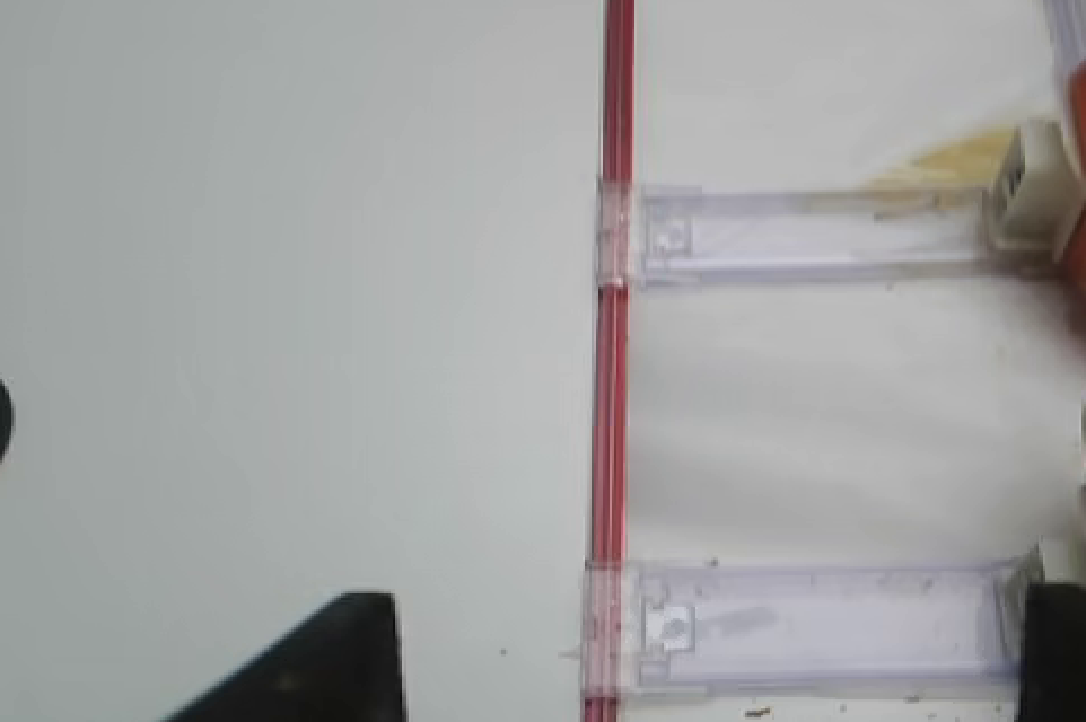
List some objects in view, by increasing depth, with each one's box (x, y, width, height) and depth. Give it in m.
clear plastic strip: [583, 562, 435, 135]; 0.322 m
clear plastic strip: [603, 187, 447, 100]; 0.378 m

